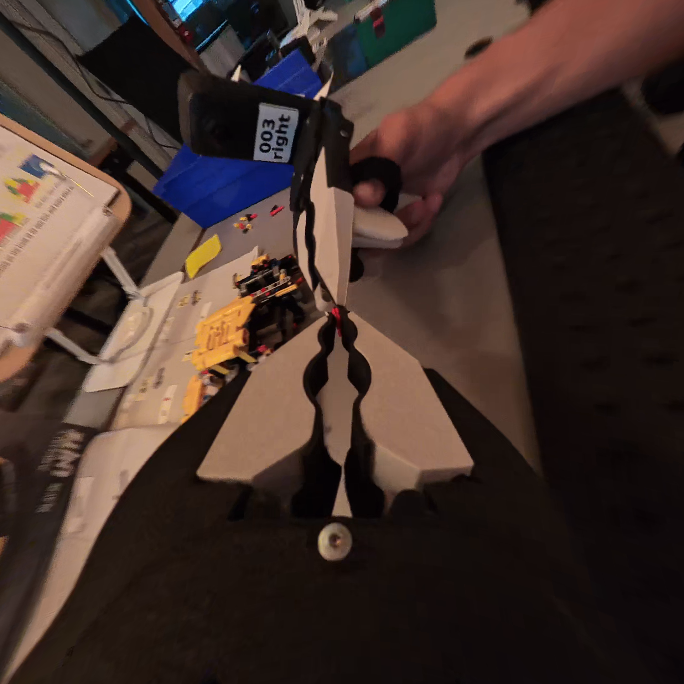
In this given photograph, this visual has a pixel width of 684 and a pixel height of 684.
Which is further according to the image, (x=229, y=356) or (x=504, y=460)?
(x=229, y=356)

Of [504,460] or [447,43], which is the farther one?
[447,43]

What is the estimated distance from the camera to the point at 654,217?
161 mm

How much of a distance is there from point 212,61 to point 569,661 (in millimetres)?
5768

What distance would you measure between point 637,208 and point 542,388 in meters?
0.123

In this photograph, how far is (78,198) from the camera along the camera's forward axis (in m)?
0.401

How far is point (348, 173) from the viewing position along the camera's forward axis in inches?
6.39

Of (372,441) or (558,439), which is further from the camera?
(558,439)

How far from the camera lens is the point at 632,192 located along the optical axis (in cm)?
17.4

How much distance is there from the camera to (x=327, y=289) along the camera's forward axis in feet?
0.505

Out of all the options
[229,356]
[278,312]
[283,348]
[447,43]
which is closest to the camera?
[283,348]

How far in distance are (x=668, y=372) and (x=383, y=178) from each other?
0.553 feet

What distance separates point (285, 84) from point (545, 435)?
0.659m

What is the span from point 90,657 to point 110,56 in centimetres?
163.3

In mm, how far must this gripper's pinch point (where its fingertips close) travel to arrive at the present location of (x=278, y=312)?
163

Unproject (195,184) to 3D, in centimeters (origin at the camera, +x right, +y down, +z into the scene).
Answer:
(-24.8, -26.7, 48.6)

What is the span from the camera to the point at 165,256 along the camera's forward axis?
632 millimetres

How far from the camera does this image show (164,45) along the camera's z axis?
1199 mm

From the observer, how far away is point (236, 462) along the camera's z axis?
6.7cm

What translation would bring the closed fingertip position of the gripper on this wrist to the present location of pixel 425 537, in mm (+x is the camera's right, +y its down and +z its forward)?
(15, 49, -102)

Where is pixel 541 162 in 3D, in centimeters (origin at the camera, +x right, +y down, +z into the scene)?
(15.3, -13.7, 22.0)

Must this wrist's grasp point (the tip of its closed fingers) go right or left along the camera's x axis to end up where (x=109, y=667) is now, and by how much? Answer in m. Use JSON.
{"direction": "left", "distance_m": 0.030}

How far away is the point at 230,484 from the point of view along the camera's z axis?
0.205ft

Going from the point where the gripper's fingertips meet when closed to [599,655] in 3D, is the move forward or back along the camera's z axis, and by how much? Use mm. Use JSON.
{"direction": "back", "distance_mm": 113}

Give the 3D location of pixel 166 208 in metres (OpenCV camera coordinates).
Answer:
(-1.374, -1.043, 2.243)

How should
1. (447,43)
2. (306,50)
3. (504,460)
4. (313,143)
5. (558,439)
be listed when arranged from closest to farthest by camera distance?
(504,460)
(558,439)
(313,143)
(447,43)
(306,50)

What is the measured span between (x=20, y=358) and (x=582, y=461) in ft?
1.683
